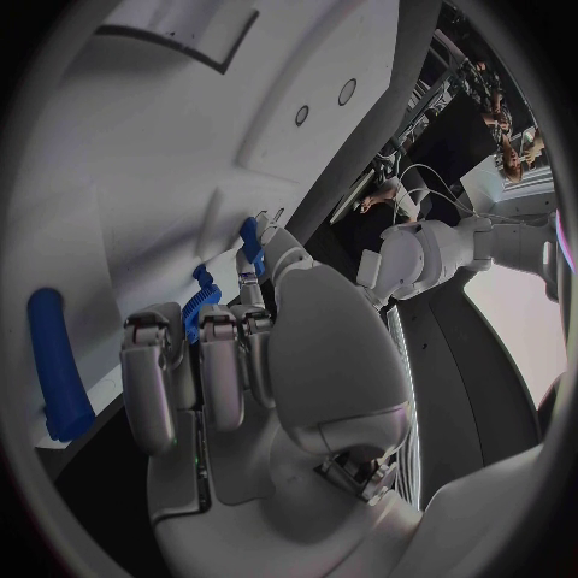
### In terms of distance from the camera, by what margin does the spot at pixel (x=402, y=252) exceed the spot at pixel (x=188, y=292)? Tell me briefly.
The spot at pixel (x=402, y=252) is 6.7 cm farther back.

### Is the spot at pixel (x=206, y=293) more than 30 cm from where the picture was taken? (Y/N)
N

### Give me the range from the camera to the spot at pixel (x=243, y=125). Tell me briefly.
6.7 cm, roughly.

